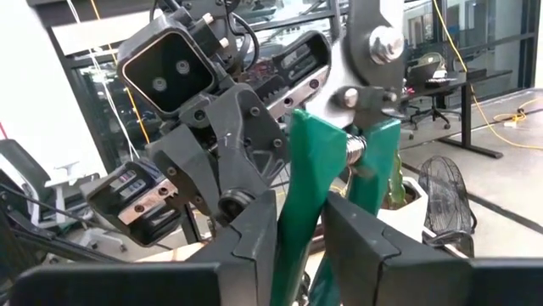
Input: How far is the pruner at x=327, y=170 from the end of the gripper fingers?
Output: Around 19 mm, I'd say.
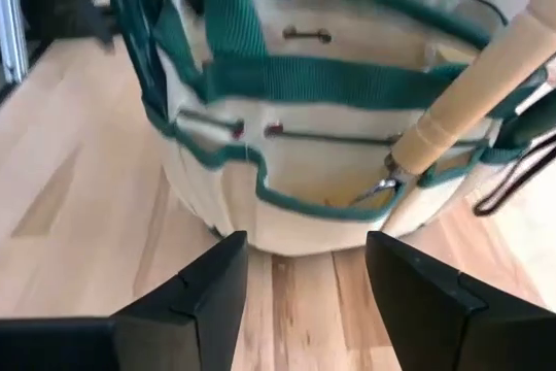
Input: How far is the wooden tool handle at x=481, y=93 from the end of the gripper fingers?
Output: Around 77 mm, I'd say.
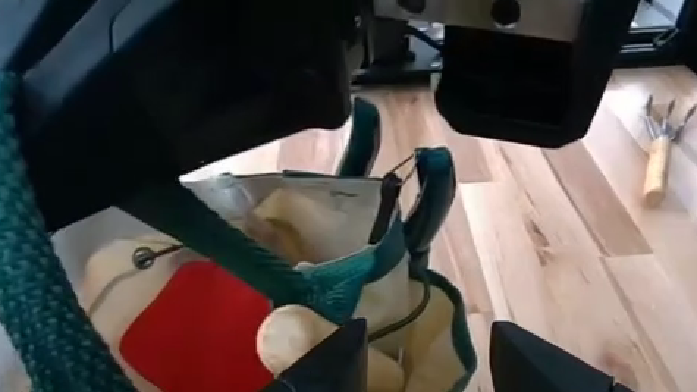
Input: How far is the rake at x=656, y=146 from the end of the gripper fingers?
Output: Around 428 mm, I'd say.
